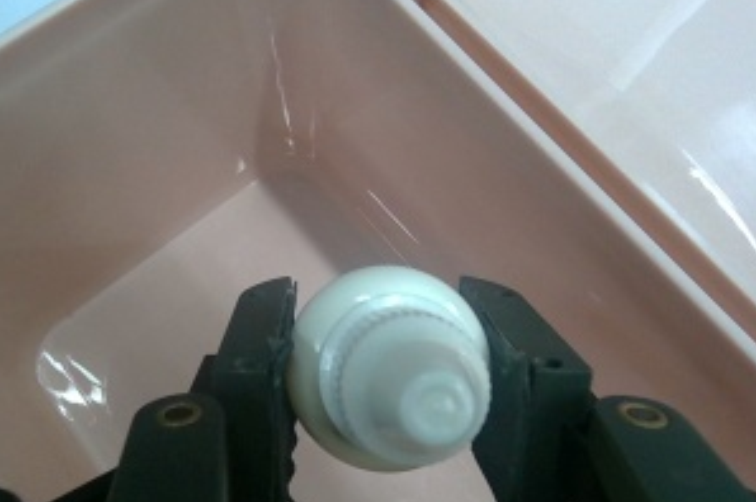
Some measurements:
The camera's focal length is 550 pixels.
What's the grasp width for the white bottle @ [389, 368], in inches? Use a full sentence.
A grasp on the white bottle @ [389, 368] requires a jaw opening of about 1.1 inches.
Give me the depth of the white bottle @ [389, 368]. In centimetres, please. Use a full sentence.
From the viewpoint of this photo, the white bottle @ [389, 368] is 7.6 centimetres away.
